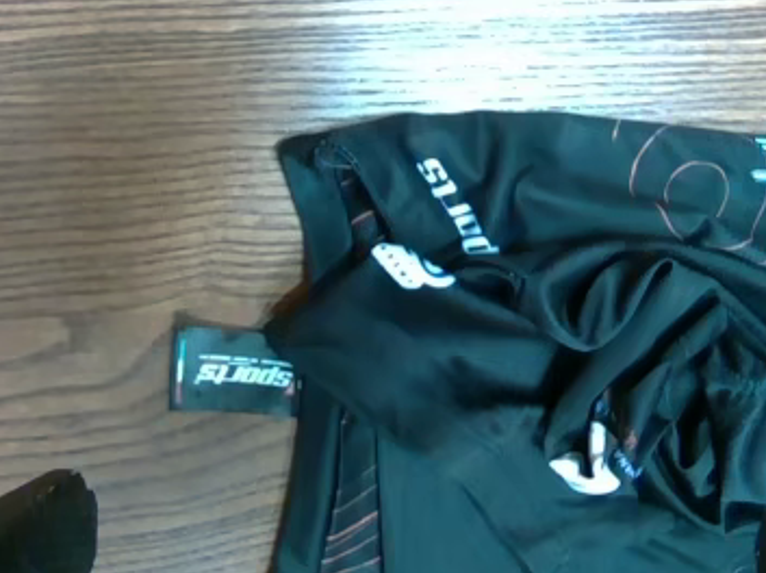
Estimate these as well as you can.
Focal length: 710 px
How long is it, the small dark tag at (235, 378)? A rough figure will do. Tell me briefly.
Around 41 mm long.
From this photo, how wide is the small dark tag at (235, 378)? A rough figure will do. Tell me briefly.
Around 29 mm, I'd say.
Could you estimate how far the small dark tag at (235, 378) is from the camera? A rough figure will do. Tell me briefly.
Around 246 mm.
